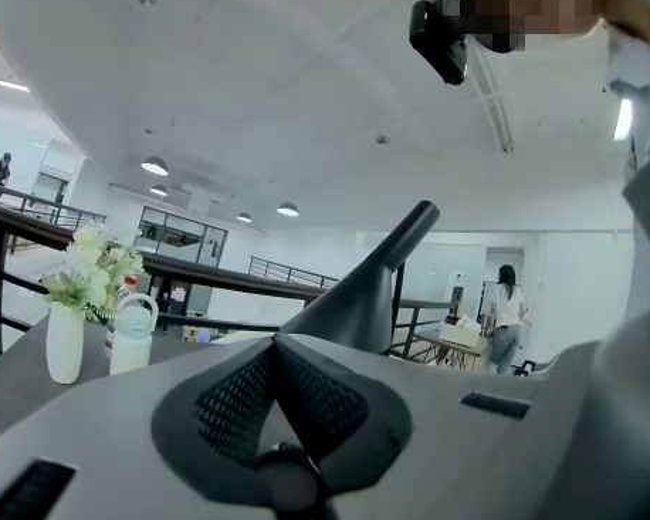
Prompt: am i right that pixel (373, 257) is further from camera than pixel (359, 324)
Return a boolean.
Response: True

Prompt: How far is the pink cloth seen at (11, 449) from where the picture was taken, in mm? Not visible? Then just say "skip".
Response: skip

Prompt: Pixel (138, 154) or pixel (339, 57): which one is nearer the camera?
Response: pixel (339, 57)

Prompt: Point to a lamp. Not visible? Then just say "skip".
Response: (376, 284)

